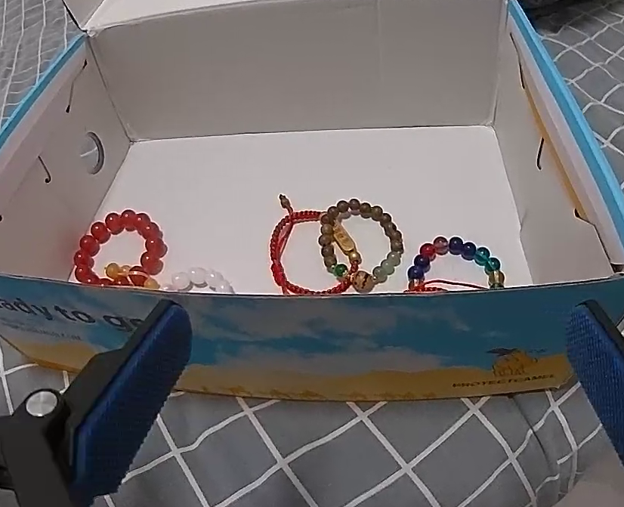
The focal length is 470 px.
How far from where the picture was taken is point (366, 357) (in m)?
0.191

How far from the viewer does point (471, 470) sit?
0.214 metres

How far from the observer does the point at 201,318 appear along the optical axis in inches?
6.89

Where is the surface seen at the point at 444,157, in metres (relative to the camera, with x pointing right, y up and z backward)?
(0.100, 0.072, -0.336)

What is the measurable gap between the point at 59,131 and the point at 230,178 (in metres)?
0.139

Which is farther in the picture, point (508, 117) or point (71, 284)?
point (508, 117)

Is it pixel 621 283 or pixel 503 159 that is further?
pixel 503 159

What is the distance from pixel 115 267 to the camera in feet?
1.004

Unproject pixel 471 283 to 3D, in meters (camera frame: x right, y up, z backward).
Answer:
(0.095, -0.020, -0.271)

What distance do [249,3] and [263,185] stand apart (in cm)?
13.3

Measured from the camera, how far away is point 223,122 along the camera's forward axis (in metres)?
0.375

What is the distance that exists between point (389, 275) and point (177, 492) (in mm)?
178

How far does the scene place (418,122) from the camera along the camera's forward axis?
35.5cm

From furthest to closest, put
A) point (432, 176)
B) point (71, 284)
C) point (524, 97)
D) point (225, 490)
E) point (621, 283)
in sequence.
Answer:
1. point (432, 176)
2. point (524, 97)
3. point (225, 490)
4. point (71, 284)
5. point (621, 283)

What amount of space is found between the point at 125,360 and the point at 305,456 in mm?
157

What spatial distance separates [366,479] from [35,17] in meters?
0.940

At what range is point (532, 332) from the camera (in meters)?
0.169

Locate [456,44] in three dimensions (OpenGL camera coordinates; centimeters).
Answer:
(10.1, 14.7, -29.4)

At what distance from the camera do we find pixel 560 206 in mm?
212

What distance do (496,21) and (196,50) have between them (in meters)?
0.223

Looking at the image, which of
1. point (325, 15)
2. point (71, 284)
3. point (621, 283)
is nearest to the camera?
point (621, 283)

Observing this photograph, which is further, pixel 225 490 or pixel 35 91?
pixel 35 91

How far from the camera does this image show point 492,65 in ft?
0.994
